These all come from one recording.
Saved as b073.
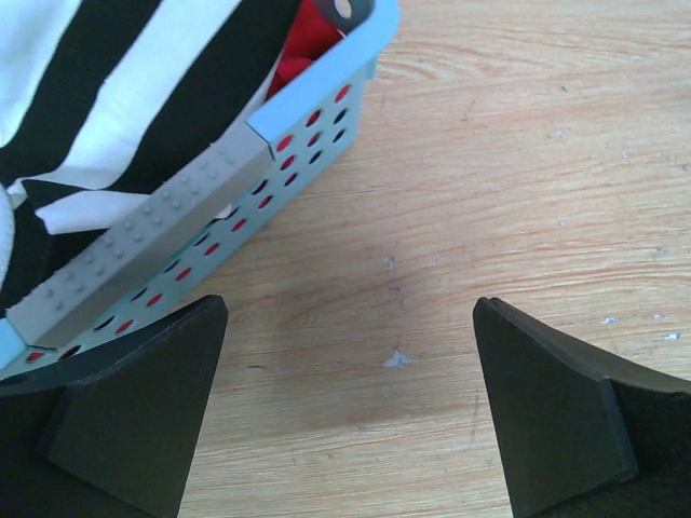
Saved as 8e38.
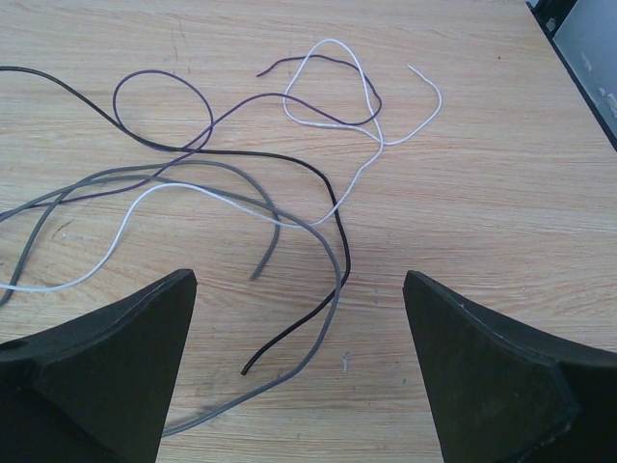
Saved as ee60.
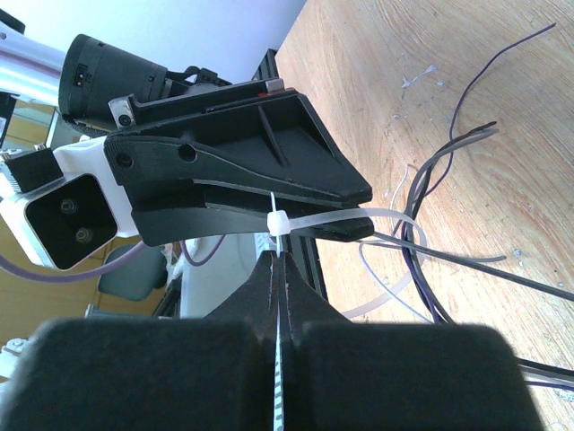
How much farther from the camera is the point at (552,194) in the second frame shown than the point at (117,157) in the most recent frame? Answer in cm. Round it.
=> 11 cm.
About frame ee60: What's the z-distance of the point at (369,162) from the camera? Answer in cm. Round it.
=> 37 cm.
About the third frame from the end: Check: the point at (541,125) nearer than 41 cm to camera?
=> Yes.
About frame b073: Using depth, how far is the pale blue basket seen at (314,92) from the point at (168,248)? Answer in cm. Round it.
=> 6 cm.
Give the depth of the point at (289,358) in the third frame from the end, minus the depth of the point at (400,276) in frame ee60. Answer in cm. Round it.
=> -12 cm.
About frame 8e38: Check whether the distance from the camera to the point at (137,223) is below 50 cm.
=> Yes.
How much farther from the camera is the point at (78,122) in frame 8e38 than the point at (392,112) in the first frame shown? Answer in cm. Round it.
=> 7 cm.
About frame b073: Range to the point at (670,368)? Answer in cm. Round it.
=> 18 cm.
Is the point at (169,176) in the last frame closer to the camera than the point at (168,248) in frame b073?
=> No.
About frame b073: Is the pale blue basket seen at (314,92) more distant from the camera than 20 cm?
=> No.
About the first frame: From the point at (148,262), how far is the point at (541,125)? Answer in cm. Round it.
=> 19 cm.
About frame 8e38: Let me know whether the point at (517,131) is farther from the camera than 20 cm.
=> Yes.
